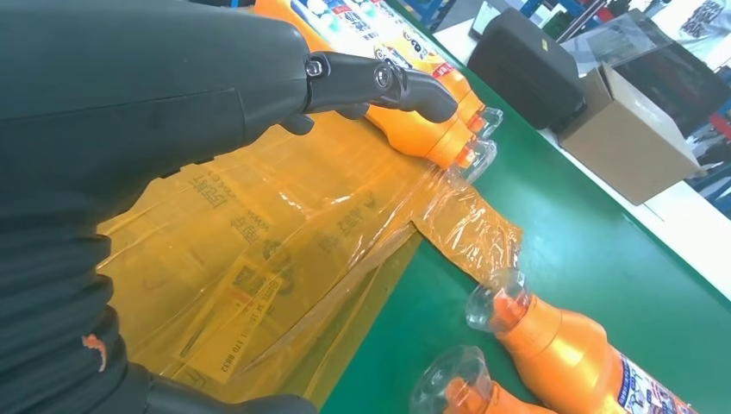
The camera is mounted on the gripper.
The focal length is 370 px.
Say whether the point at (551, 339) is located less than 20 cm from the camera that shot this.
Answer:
No.
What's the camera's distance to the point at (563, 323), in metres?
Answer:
About 0.309 m.
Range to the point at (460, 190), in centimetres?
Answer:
About 45.0 cm.
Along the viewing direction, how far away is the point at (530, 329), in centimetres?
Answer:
About 30.5 cm.
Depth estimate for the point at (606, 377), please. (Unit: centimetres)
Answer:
About 29.0 cm.
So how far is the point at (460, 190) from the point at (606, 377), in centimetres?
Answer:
About 23.6 cm.
